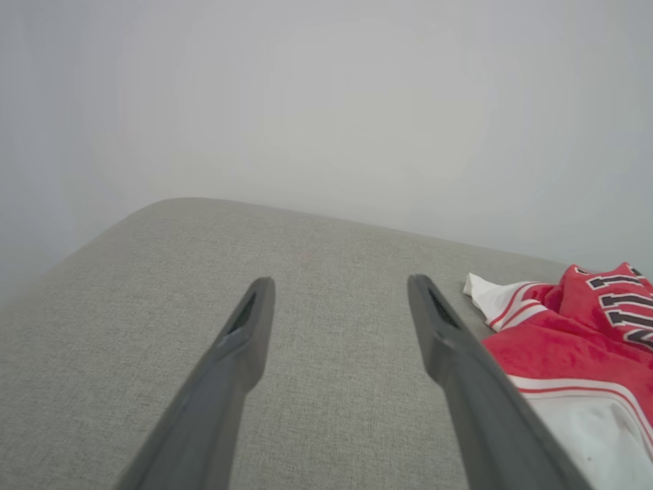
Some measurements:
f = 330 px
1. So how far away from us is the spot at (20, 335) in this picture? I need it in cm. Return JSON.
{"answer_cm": 28}
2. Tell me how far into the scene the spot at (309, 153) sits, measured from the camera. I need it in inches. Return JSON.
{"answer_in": 24}
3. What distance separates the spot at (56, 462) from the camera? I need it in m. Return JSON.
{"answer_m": 0.20}
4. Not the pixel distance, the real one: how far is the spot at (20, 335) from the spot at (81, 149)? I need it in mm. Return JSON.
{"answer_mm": 507}
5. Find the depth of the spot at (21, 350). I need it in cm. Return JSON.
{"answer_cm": 26}
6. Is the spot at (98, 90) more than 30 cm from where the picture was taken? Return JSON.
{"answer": true}
